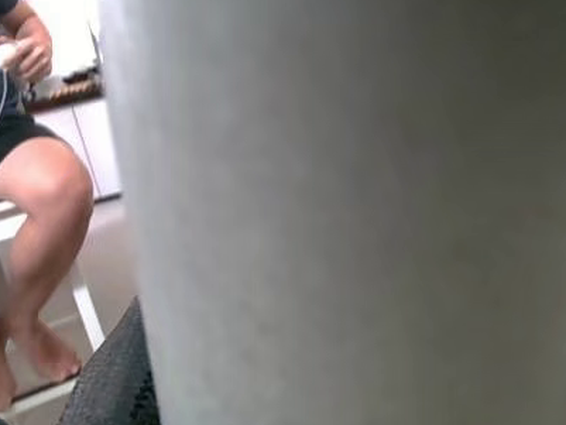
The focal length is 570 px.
**Distance from camera to the point at (487,105): does it exceed 3 centimeters? Write 1 for yes and 0 for no.**
1

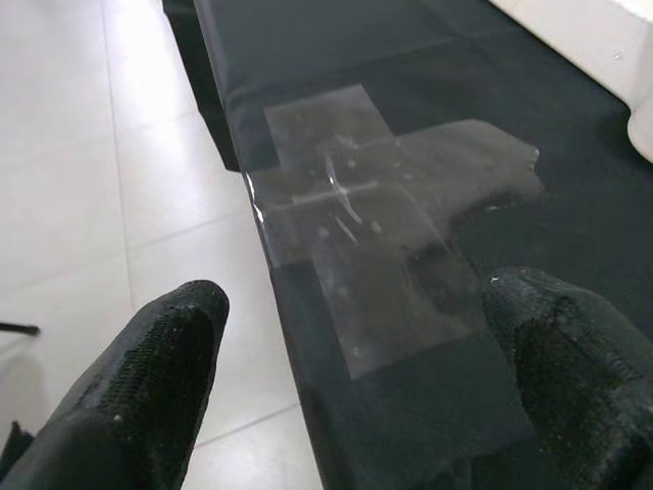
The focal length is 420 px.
**Distance from camera to the point at (227,430): does it exceed 32 centimeters? Write 1 for yes and 0 for no.**
1

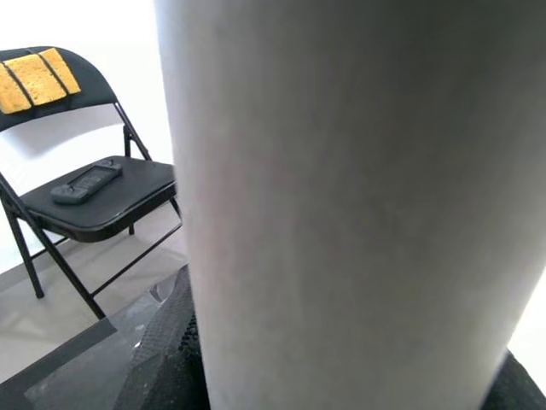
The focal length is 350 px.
**Distance from camera to the point at (272,286): does it exceed 3.8 centimeters? Write 1 for yes and 0 for no.**
1

